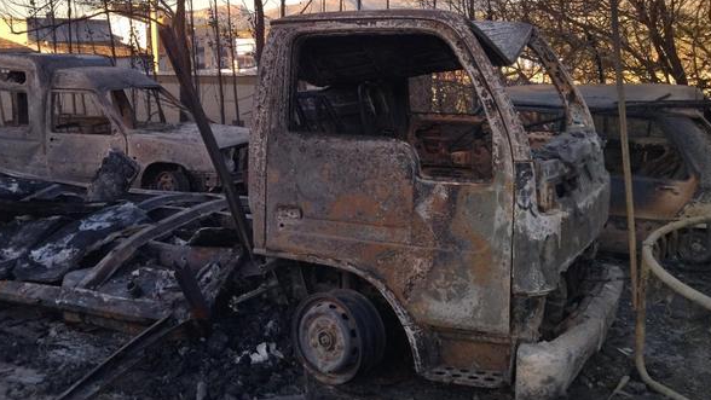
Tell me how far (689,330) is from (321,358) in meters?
2.87

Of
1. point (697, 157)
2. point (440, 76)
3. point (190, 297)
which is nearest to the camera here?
point (190, 297)

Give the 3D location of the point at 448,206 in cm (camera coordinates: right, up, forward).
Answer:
(44, -3, 348)

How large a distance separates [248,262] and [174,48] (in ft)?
4.97

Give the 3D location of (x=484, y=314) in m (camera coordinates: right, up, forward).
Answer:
(0.61, -0.54, 3.48)

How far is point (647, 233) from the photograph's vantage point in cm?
635

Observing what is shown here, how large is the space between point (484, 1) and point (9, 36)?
27415 mm

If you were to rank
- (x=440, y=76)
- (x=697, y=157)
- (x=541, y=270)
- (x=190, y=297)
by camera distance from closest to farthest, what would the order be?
(x=541, y=270)
(x=190, y=297)
(x=697, y=157)
(x=440, y=76)

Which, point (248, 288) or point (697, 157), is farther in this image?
point (697, 157)

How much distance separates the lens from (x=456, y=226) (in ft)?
11.4

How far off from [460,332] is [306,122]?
1.41 meters

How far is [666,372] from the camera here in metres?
4.53

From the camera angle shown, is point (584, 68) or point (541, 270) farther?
point (584, 68)

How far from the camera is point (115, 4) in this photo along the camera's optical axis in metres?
13.5

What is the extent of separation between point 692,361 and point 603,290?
0.92 m

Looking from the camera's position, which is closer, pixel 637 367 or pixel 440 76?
pixel 637 367

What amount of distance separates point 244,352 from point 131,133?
15.4ft

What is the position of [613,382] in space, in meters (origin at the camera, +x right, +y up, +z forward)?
(1.47, -1.04, 4.29)

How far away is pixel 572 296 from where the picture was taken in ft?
14.6

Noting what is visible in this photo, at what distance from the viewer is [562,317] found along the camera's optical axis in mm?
4156

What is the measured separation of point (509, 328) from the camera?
347cm

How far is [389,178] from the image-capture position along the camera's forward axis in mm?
3554

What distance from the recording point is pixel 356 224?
3.65 meters
